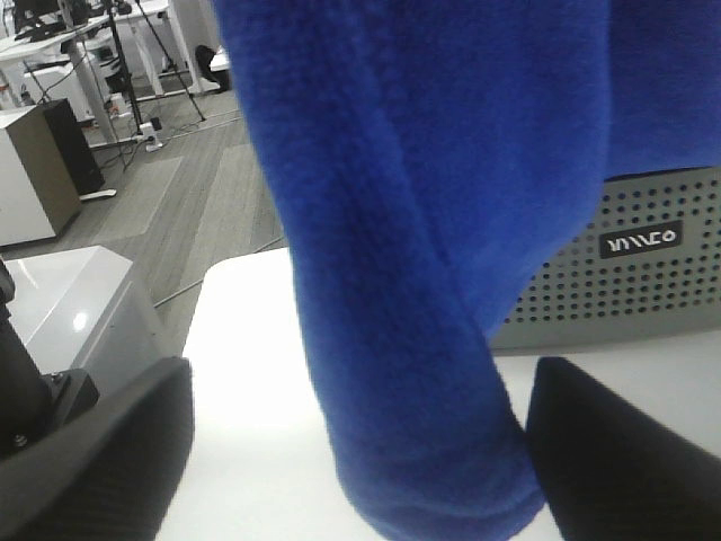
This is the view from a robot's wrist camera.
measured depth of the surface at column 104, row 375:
111 centimeters
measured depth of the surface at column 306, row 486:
40 centimeters
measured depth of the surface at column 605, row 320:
44 centimeters
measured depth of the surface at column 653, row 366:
43 centimeters
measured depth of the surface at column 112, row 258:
133 centimeters
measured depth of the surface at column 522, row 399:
43 centimeters
